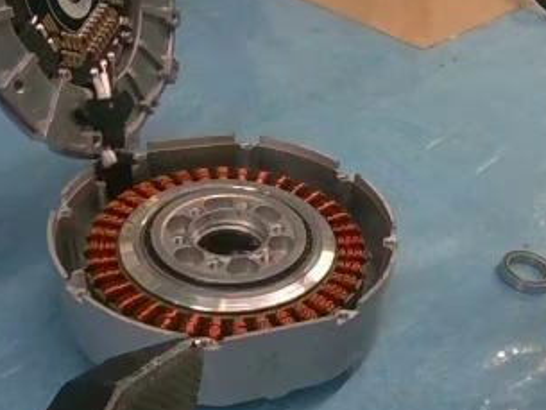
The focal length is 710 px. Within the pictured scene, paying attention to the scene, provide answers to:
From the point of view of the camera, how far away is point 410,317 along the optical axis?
0.218 m

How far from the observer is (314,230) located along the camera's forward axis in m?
0.206

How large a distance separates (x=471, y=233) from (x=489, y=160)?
0.060 meters

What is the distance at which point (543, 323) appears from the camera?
8.62 inches

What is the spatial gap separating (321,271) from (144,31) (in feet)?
0.331

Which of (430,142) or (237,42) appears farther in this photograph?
(237,42)

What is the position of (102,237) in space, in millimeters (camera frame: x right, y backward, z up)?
(-45, -198, -9)

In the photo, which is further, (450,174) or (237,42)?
(237,42)

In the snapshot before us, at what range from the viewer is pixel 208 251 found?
20.6cm

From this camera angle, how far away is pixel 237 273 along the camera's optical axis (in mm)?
193

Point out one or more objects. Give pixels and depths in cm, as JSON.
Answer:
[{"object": "silver hub", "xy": [224, 233], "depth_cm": 20.7}]

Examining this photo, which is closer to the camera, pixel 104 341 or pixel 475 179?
pixel 104 341

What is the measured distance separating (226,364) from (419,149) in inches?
6.63

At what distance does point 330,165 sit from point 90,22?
81 mm

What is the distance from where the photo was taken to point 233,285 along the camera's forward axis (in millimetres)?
184

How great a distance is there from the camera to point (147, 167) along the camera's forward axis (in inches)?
8.84

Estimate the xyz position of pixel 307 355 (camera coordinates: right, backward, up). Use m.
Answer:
(0.009, -0.175, -0.038)

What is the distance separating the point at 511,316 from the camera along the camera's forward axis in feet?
0.726
